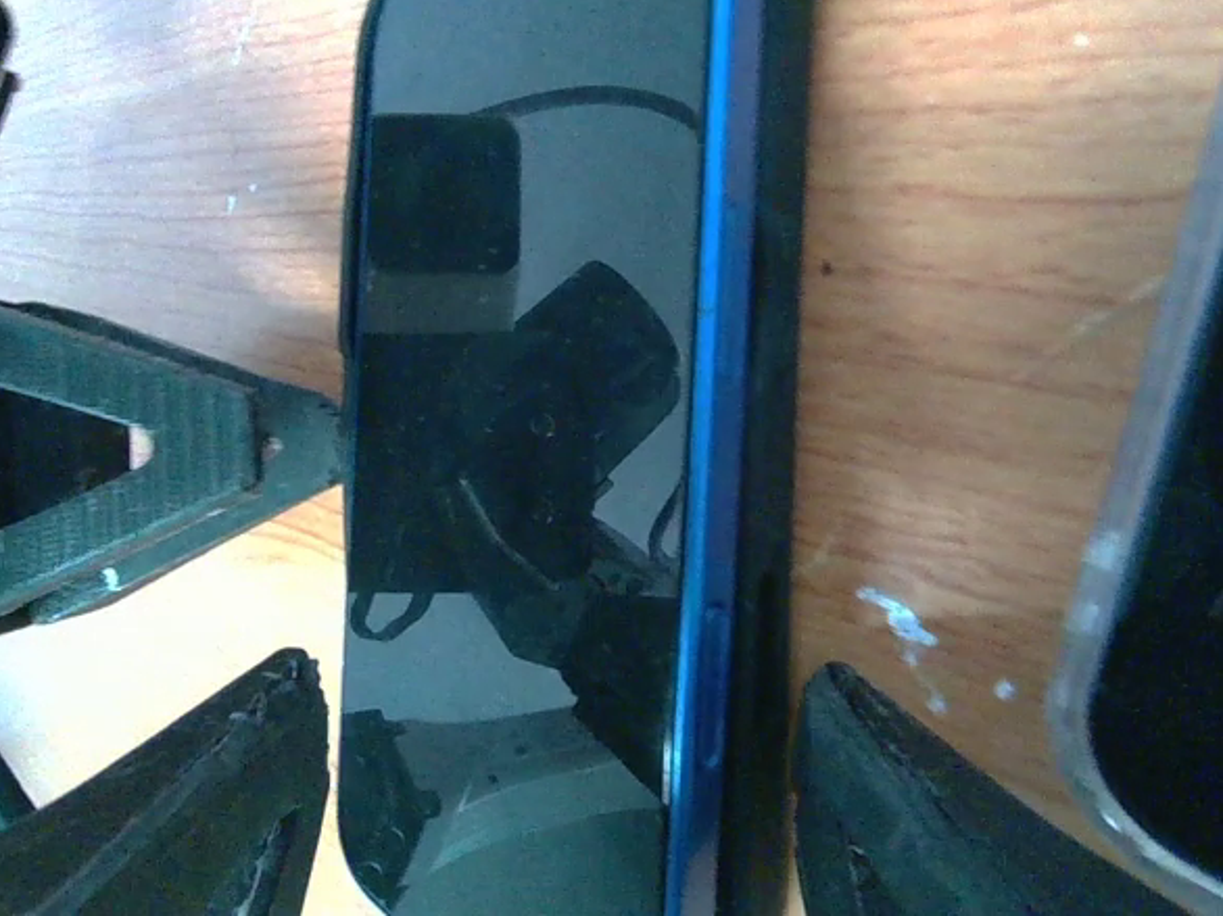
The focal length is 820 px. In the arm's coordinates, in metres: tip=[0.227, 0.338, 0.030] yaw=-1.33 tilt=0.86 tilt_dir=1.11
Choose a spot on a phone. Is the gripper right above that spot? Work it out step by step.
Phone: pixel (570, 253)
Where the gripper would land: (600, 677)
Offset right in the picture: about -0.004 m
Offset up in the picture: about 0.054 m
Picture right, in the arm's axes = (cos(yaw), sin(yaw)) = (cos(-1.33), sin(-1.33)) = (0.238, -0.971)
Picture up, in the arm's axes = (-sin(yaw), cos(yaw)) = (0.971, 0.238)
Move = offset right * picture right + offset up * picture up = -0.004 * (0.238, -0.971) + 0.054 * (0.971, 0.238) = (0.051, 0.017) m
New position = tip + move = (0.227, 0.338) + (0.051, 0.017) = (0.278, 0.355) m
Distance to move = sqrt(0.051^2 + 0.017^2) = 0.054 m
Lined up (within 0.02 m)? 0.054 >= 0.02, so no
